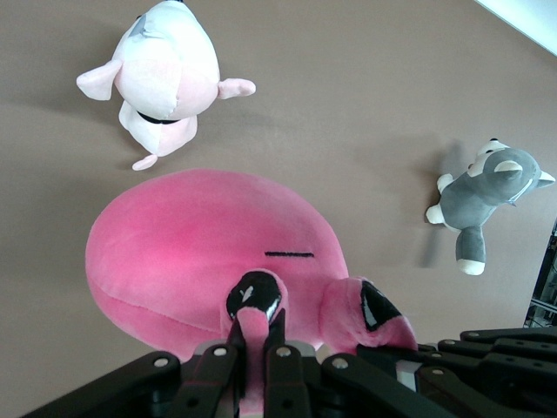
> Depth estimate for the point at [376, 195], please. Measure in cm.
approx. 65.3 centimetres
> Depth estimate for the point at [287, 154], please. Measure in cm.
approx. 55.2 centimetres
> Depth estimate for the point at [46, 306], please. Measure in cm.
approx. 43.8 centimetres
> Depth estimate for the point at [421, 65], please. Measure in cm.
approx. 64.3 centimetres
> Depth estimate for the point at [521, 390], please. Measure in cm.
approx. 13.7 centimetres
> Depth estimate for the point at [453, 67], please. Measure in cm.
approx. 68.3 centimetres
